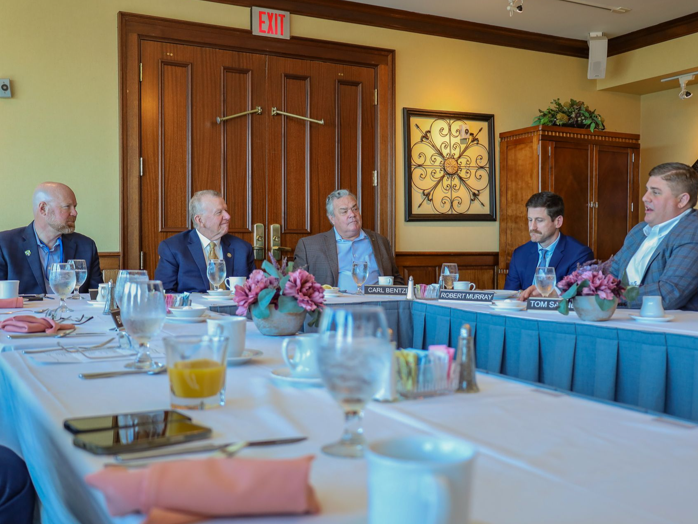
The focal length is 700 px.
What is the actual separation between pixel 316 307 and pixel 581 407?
947mm

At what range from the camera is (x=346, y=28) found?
18.1 ft

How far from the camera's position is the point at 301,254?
14.6ft

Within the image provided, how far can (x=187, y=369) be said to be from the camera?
104 centimetres

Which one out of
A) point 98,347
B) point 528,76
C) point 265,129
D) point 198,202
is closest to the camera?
point 98,347

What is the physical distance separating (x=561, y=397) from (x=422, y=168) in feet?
15.7

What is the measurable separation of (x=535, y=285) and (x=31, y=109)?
11.4ft

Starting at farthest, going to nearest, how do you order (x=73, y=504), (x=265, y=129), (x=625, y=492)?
(x=265, y=129) > (x=73, y=504) > (x=625, y=492)

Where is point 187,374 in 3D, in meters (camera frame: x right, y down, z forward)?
(-0.24, 0.17, 1.05)

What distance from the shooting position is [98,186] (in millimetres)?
4732

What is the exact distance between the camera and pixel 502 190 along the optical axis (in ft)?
20.1

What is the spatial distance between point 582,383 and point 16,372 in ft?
5.68

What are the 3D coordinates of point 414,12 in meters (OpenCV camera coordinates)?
(0.53, -2.02, 5.68)

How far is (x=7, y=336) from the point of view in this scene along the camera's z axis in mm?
1886

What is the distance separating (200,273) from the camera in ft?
13.7

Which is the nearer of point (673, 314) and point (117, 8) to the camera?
point (673, 314)

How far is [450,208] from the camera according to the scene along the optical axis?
19.7 feet

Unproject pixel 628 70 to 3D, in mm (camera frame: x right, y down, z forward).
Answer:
(2550, -1750, 6350)

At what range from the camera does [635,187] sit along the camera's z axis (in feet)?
20.8

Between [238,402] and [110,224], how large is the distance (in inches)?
156

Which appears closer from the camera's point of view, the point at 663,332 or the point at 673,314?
the point at 663,332

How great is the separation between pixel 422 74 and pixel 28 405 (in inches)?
201

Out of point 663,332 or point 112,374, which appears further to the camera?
point 663,332
